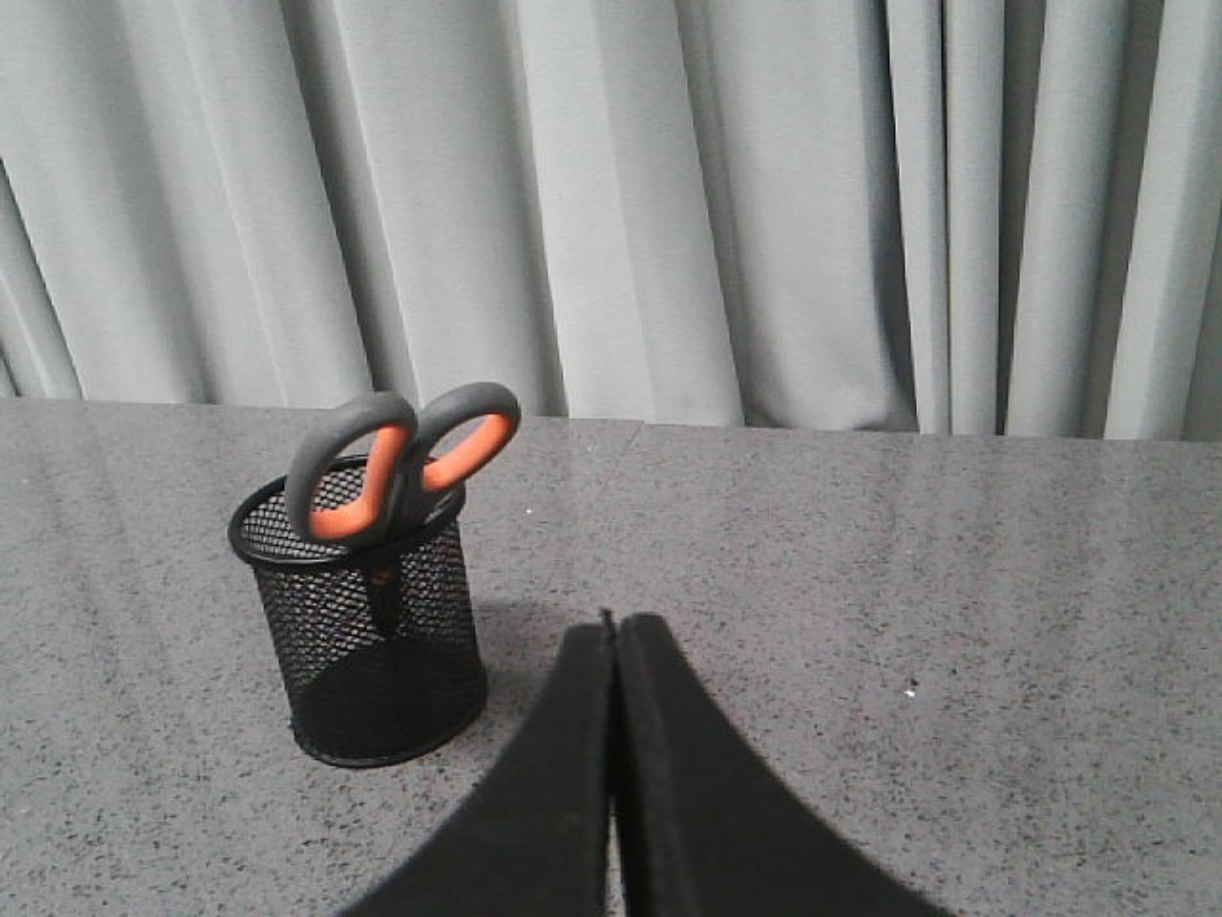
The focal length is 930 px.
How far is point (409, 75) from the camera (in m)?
0.62
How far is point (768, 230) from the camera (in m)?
0.63
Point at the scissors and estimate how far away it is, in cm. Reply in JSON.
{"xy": [409, 482], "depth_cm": 30.8}
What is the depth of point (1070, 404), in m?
0.61
